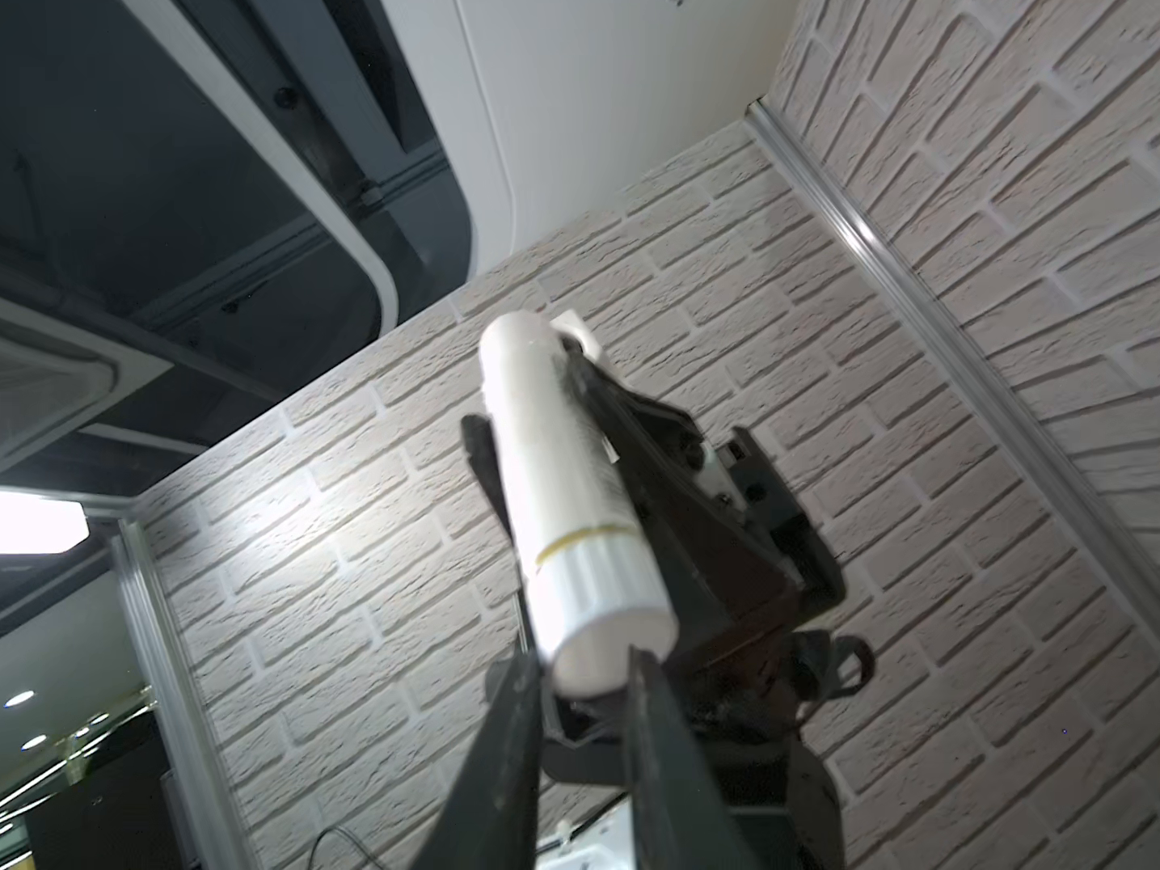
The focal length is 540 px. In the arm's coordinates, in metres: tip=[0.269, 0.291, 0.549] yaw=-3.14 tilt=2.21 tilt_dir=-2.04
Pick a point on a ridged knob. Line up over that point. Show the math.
Ridged knob: at (598, 580)
Spot straight below the gripper: (590, 686)
Error right in the picture: about 0.010 m
Error up in the picture: about -0.010 m, after correcting for the viewing angle (in raw pixels, the point is above the landing spot)
Picture right, in the arm's axes = (cos(yaw), sin(yaw)) = (cos(-3.14), sin(-3.14)) = (-1.000, -0.002)
Picture up, in the arm's axes = (-sin(yaw), cos(yaw)) = (0.002, -1.000)
Move = error right * picture right + error up * picture up = 0.010 * (-1.000, -0.002) + (-0.010) * (0.002, -1.000) = (-0.010, 0.010) m
Target = tip + move = (0.269, 0.291) + (-0.010, 0.010) = (0.259, 0.301) m
Length of the move = sqrt((-0.010)^2 + 0.010^2) = 0.014 m
Lined up already (within 0.02 m)? 0.014 < 0.02, so yes
